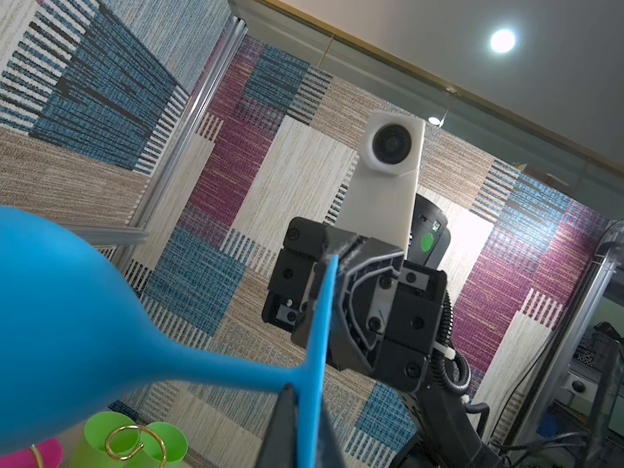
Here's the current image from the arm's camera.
Tell me the distance between the camera and the surface at x=383, y=306.
1) 799 millimeters
2) 379 millimeters
3) 180 millimeters
3) 180 millimeters
Tell me the distance between the camera and the surface at x=282, y=90.
1) 808 millimeters
2) 387 millimeters
3) 268 millimeters
4) 559 millimeters
1) 808 millimeters
Tell me the distance between the camera and the surface at x=466, y=189.
1) 429 millimeters
2) 775 millimeters
2) 775 millimeters
Tell me the distance between the camera and the surface at x=280, y=188.
1) 192 millimeters
2) 804 millimeters
3) 393 millimeters
4) 1644 millimeters
2) 804 millimeters
Tell me the distance between the camera and the surface at x=329, y=119.
1) 174 millimeters
2) 795 millimeters
3) 372 millimeters
2) 795 millimeters
Tell me the distance between the camera and the surface at x=213, y=136.
1) 821 millimeters
2) 1591 millimeters
1) 821 millimeters
Between the surface at x=214, y=116 and the surface at x=280, y=188, how far is it?
1) 118 millimeters
2) 538 millimeters
3) 252 millimeters
3) 252 millimeters
I need the actual distance from the surface at x=383, y=306 to the surface at x=282, y=90, not the on-screen one.
1) 1144 millimeters
2) 743 millimeters
2) 743 millimeters
